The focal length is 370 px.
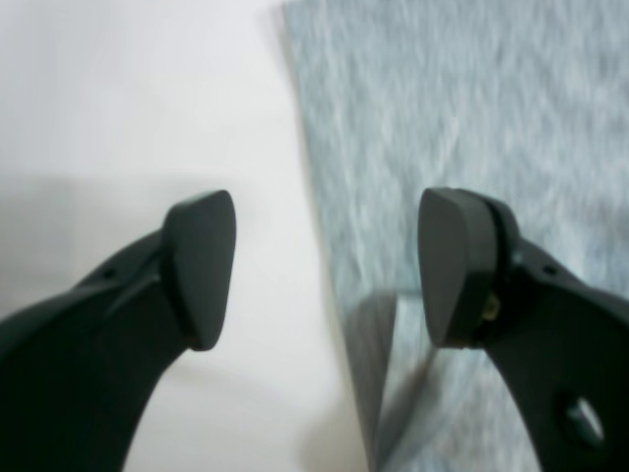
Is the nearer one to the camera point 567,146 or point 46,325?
point 46,325

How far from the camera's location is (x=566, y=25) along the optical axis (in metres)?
0.17

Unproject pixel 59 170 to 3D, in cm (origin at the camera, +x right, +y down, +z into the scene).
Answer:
(-17.8, -4.5, 26.9)

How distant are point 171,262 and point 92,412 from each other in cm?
3.1

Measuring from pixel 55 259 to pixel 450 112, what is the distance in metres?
0.28

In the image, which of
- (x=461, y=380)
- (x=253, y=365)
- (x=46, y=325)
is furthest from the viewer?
(x=253, y=365)

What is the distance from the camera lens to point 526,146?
0.17 meters

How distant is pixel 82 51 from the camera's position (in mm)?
254

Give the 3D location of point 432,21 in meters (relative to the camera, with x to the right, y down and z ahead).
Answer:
(0.059, -0.108, 0.183)

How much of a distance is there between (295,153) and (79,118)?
158mm

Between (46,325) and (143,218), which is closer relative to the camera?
(46,325)

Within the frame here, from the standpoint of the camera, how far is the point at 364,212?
20.1 centimetres

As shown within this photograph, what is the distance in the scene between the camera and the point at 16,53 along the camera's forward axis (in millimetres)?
273

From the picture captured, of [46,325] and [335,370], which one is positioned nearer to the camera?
[46,325]

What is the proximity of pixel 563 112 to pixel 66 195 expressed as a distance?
31.0 cm

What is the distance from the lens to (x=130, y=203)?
0.823 feet

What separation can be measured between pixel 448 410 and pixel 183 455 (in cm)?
19.0

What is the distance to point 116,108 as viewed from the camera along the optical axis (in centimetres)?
24.8

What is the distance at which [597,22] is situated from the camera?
0.16m

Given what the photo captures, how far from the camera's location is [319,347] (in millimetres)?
218

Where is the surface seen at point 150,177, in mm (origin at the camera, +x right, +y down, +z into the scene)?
(-104, -38, 244)

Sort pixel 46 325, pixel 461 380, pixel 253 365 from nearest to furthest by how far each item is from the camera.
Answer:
pixel 46 325, pixel 461 380, pixel 253 365

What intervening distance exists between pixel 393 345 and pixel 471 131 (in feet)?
0.37
